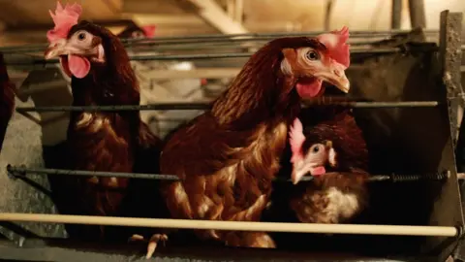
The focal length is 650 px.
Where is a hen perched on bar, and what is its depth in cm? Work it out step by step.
Pixel: (248, 134)
Edge pixels: (149, 250), (345, 27)
Apparent size = √((345 − 149)² + (250 − 27)²) = 297 px
Physical size ≈ 32.1 cm
Distance = focal length × physical size ÷ apparent size = 650 × 32.1 ÷ 297 = 70.3 cm
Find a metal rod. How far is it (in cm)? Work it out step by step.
Pixel: (170, 177)
Edge pixels: (7, 169), (460, 177)
Apparent size = √((460 − 7)² + (177 − 169)²) = 453 px
Physical size ≈ 49.6 cm
Distance = focal length × physical size ÷ apparent size = 650 × 49.6 ÷ 453 = 71.2 cm
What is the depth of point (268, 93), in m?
0.684
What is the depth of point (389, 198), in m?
0.764
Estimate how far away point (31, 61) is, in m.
0.817
